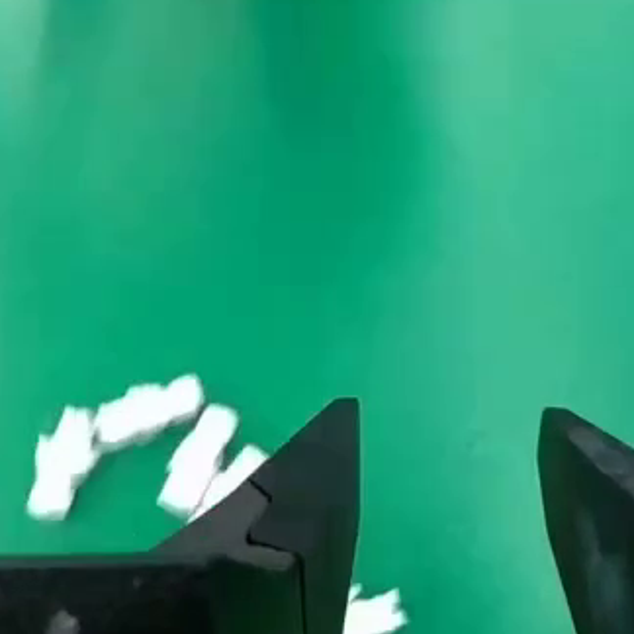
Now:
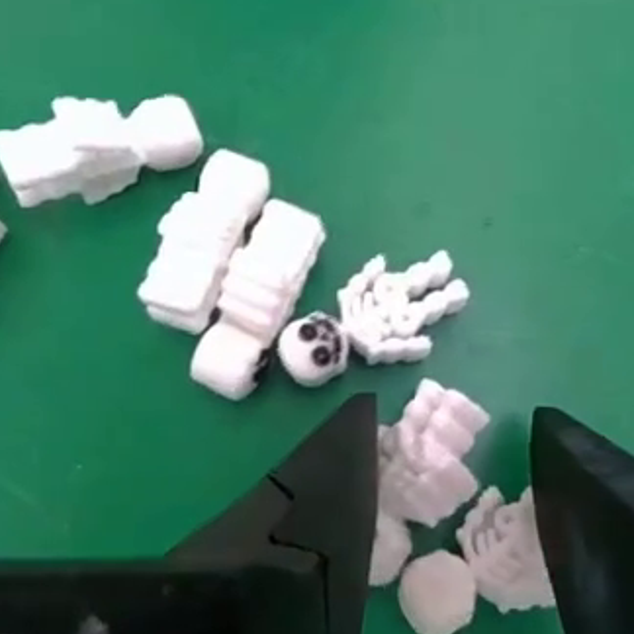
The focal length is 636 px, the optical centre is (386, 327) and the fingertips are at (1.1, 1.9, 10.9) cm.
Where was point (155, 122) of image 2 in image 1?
[179, 393]
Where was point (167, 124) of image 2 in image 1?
[185, 395]
